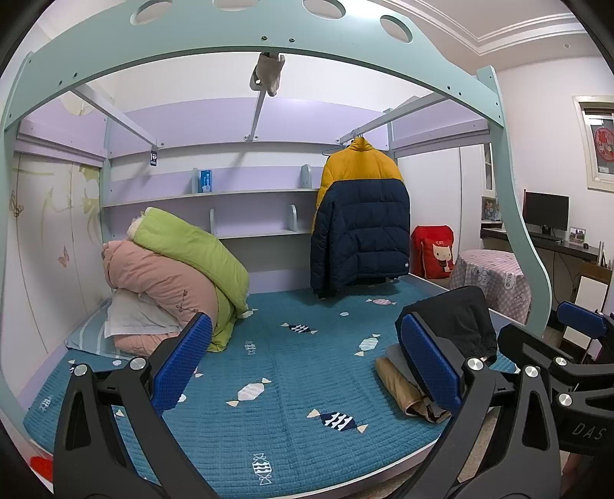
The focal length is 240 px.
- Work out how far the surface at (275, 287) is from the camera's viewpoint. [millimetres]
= 1402
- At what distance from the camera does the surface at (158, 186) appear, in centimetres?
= 109.5
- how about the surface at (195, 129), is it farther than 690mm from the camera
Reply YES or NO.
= YES
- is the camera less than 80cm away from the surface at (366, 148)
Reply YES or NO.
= NO
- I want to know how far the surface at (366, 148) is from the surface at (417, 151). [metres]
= 0.365
